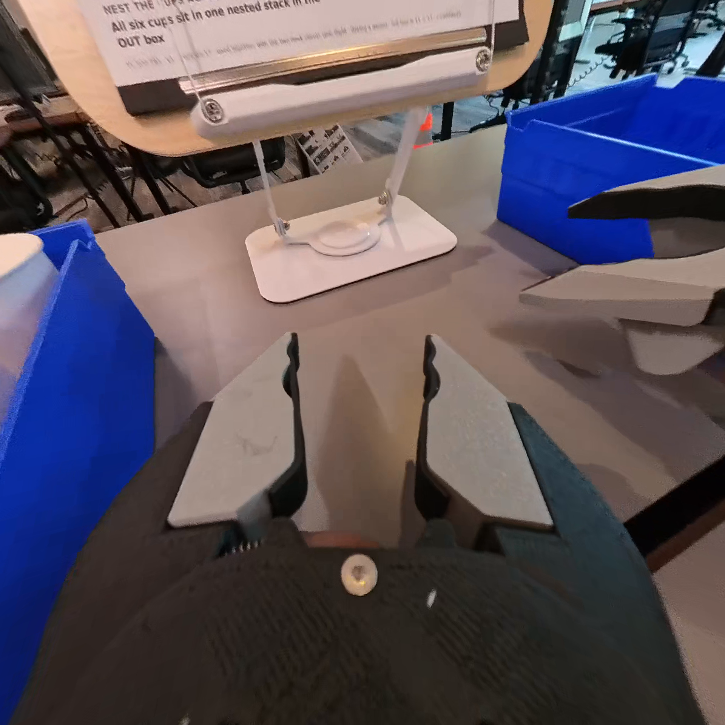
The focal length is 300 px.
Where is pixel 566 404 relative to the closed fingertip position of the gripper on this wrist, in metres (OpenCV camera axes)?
(0.138, 0.043, 0.053)

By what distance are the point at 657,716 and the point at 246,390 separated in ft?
0.327

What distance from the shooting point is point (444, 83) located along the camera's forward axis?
0.714 feet

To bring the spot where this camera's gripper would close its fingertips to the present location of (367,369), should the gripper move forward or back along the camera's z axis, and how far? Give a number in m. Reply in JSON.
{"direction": "forward", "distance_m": 0.088}

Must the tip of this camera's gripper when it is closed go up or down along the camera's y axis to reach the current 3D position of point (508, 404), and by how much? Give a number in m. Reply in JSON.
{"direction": "down", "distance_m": 0.027}

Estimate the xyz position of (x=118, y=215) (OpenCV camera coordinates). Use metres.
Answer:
(-1.894, -1.141, 2.361)

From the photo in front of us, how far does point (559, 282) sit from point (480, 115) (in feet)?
13.776

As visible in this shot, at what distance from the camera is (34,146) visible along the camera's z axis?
312.5 centimetres

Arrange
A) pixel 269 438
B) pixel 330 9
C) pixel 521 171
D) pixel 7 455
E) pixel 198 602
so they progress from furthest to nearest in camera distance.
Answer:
pixel 521 171, pixel 330 9, pixel 7 455, pixel 269 438, pixel 198 602

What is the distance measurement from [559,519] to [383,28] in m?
0.295

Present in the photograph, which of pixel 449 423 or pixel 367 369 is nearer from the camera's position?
pixel 449 423

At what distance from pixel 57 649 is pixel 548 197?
1.288 feet

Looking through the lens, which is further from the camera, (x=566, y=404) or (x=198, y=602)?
(x=566, y=404)

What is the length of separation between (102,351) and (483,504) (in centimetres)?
22.1

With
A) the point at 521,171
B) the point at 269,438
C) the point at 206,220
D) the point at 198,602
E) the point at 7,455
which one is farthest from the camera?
the point at 206,220

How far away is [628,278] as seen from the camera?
4.74 inches

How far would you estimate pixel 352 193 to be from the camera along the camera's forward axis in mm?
455

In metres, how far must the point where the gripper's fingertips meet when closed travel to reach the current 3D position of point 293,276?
0.203

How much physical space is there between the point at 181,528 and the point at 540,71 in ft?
2.981

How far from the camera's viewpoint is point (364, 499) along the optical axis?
0.179m

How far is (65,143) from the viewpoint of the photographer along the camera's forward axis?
119.94 inches

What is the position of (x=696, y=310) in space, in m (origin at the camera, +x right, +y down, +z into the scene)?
(0.119, -0.019, 0.108)

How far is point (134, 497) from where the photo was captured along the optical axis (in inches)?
2.56

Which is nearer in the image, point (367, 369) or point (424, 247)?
point (367, 369)

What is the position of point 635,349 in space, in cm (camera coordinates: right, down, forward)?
(12.7, -0.6, 14.1)

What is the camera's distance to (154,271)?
364 millimetres

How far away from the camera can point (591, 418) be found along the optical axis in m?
0.198
